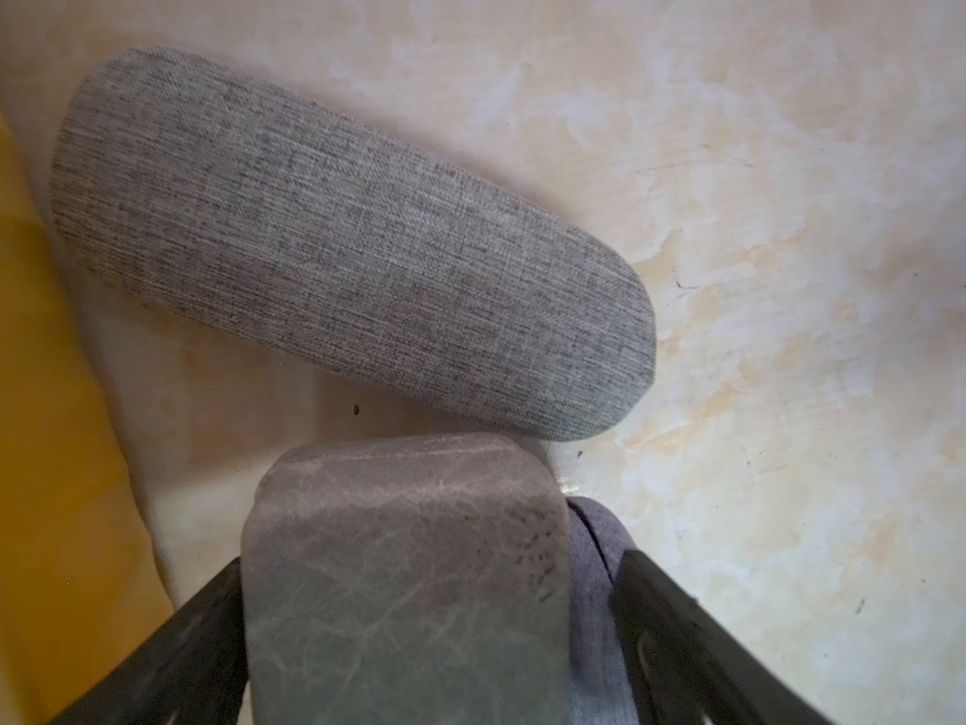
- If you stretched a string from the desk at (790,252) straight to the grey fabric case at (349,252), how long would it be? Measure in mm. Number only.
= 163
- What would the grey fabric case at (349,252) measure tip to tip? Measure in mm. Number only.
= 151
